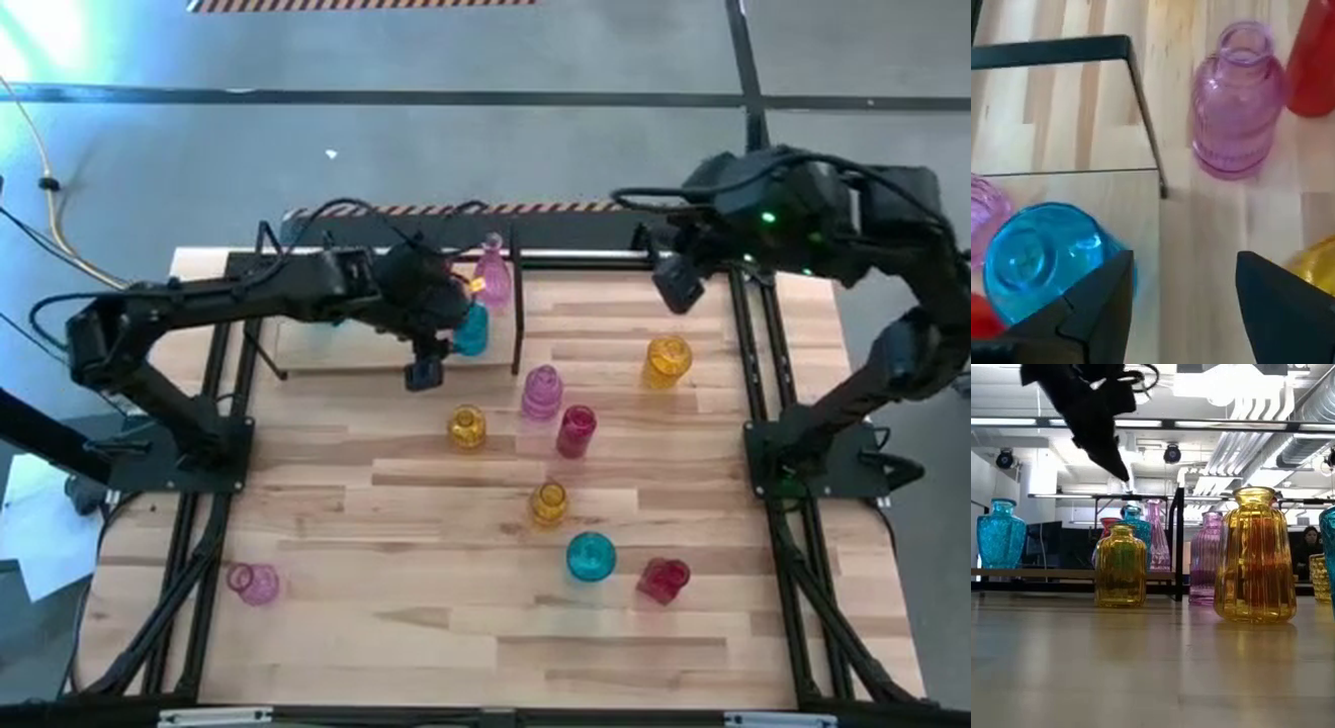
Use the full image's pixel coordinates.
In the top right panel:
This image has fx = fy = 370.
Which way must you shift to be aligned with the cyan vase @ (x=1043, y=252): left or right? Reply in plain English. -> With the gripper as reference, the cyan vase @ (x=1043, y=252) sits to the left.
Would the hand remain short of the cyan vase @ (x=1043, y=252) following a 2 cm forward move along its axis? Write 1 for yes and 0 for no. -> 1
